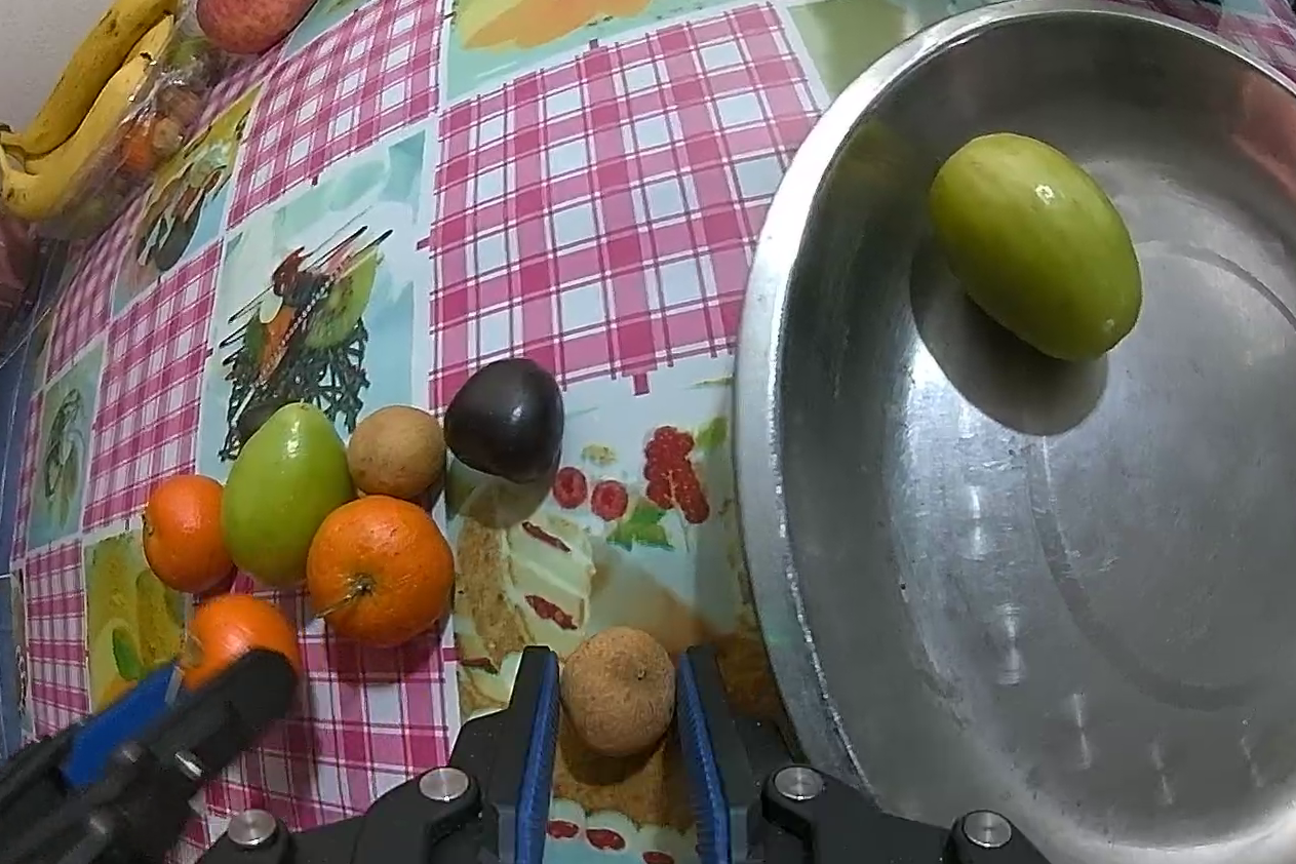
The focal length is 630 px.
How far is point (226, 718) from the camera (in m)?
0.11
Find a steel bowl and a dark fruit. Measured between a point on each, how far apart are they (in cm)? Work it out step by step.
Steel bowl: pixel (1124, 602), depth: about 10.3 cm
Dark fruit: pixel (502, 426), depth: about 13.7 cm
Difference across the image: about 14.2 cm
Depth difference = 13.7 - 10.3 = 3.4 cm
Straight-line distance = sqrt(difference across the image^2 + depth difference^2) = sqrt(14.2^2 + 3.4^2) = 14.6 cm
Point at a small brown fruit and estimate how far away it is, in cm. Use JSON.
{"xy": [616, 676], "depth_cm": 12.4}
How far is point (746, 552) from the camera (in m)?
0.10
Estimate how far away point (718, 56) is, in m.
0.16
